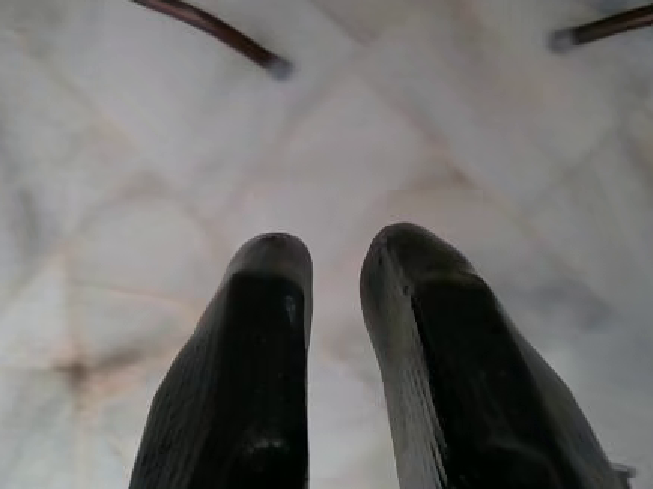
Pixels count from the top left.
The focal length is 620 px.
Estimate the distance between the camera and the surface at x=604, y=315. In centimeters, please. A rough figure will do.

73

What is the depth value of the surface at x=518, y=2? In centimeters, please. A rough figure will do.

79

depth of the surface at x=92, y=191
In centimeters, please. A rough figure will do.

75

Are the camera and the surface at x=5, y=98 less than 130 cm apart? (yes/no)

Yes.

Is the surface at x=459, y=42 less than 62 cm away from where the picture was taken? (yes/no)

No.

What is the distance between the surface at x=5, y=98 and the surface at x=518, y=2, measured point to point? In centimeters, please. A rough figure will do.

69

